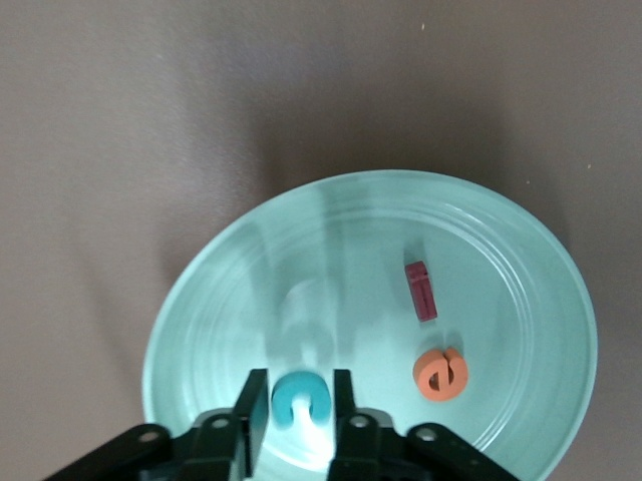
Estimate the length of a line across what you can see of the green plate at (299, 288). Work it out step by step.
Physical span ≈ 17.9 cm
Edge pixels: (174, 287), (596, 342)
Span in pixels = √((596 − 174)² + (342 − 287)²) = 426 px
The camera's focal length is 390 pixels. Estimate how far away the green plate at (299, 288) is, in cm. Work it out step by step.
Distance = focal length × physical span / span in pixels = 390 × 17.9 / 426 = 16.4 cm
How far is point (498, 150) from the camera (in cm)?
16.8
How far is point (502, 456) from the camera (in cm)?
19.5
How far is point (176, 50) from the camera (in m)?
0.149
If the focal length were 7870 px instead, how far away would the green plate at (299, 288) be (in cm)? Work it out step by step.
Distance = focal length × physical span / span in pixels = 7870 × 17.9 / 426 = 330.7 cm
